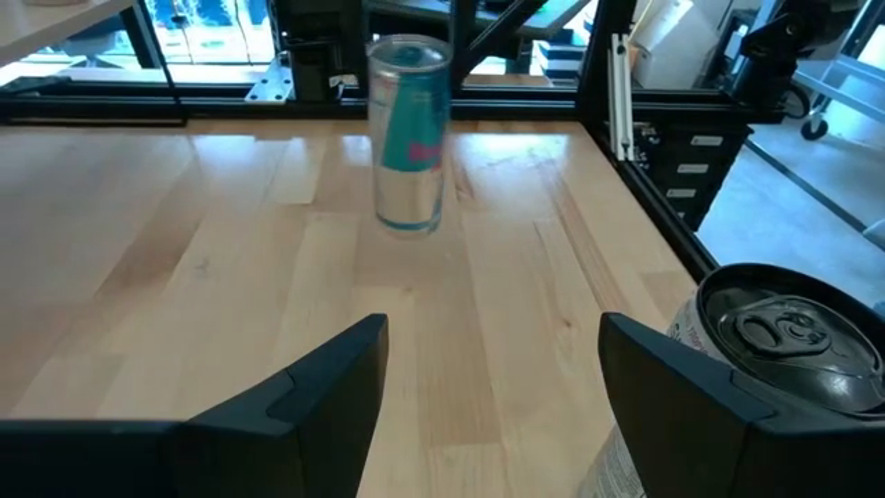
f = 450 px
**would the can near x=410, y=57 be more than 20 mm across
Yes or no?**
yes

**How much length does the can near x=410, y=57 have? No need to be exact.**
~145 mm

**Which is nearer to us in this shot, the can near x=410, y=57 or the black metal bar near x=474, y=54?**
the can

